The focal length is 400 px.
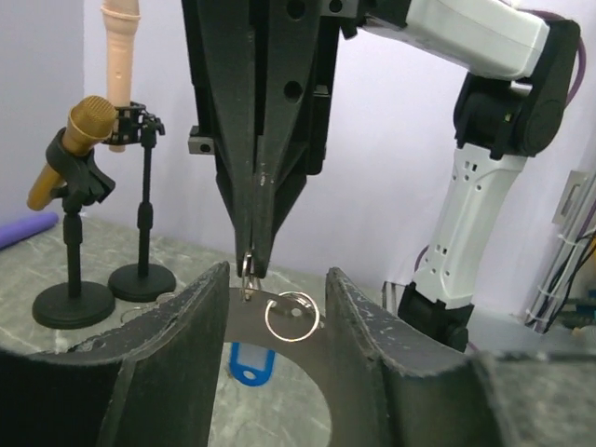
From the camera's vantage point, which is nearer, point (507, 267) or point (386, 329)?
point (386, 329)

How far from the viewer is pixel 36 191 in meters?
0.55

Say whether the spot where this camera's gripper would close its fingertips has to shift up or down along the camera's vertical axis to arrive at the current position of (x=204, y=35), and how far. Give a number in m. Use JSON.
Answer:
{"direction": "up", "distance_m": 0.097}

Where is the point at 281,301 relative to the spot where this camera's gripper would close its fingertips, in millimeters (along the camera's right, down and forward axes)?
(1, 15, 24)

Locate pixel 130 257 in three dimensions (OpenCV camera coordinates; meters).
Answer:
(-0.322, 0.065, 0.767)

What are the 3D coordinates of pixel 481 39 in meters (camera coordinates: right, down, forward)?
(0.160, -0.160, 0.350)

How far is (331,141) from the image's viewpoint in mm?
776

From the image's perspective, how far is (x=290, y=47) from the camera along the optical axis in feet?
0.56

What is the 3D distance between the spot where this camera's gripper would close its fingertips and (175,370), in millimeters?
75

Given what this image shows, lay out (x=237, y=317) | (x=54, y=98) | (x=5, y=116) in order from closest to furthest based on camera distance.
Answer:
(x=237, y=317) < (x=5, y=116) < (x=54, y=98)

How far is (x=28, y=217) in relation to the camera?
2.535 ft

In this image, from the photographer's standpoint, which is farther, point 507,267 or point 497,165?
point 507,267

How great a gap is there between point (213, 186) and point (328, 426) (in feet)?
1.77

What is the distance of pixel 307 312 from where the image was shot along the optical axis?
0.566ft

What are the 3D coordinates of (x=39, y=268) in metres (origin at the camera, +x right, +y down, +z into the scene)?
(-0.441, 0.077, 0.674)

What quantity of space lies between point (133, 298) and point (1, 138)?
36.7 cm

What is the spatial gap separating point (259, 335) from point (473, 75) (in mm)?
386

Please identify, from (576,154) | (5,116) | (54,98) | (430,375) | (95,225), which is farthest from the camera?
(95,225)

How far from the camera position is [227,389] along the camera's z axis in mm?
505

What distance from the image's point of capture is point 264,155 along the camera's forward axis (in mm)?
173

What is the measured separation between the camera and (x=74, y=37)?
782 millimetres

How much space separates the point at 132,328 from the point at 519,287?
2.878 ft

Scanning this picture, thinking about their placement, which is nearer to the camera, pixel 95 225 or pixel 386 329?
pixel 386 329

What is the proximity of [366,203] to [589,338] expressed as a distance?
1.558 feet

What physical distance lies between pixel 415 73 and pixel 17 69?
0.69 meters

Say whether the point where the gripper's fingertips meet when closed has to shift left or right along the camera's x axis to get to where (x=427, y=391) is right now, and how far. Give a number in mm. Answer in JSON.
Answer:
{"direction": "right", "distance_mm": 22}

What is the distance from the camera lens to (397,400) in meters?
0.05
